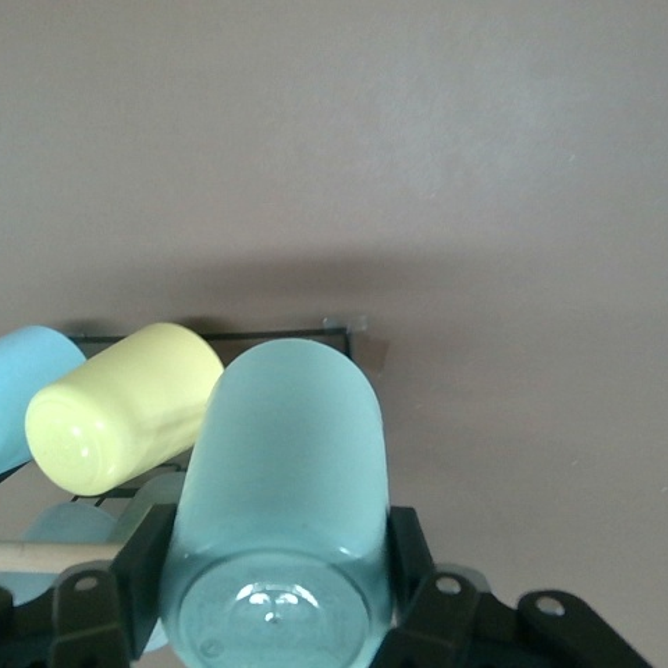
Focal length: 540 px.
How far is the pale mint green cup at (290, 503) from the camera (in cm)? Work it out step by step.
True span: about 5.8 cm
Opposite edges: (178, 503), (388, 503)
Apparent span = 388 - 178 = 210 px
Depth = focal length * true span / apparent span = 540 * 5.8 / 210 = 14.9 cm
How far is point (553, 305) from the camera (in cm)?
36.4
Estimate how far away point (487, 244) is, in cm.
35.8
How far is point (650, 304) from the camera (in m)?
0.357
